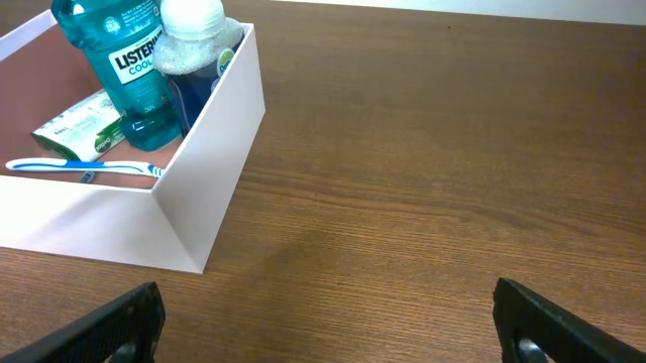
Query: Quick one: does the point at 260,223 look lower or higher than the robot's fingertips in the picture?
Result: higher
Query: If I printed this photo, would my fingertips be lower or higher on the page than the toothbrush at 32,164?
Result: lower
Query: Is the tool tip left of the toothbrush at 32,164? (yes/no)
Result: no
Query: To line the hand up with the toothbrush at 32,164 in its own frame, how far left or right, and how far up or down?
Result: 24.8 cm left, 3.2 cm down
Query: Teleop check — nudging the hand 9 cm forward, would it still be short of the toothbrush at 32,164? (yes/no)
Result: yes
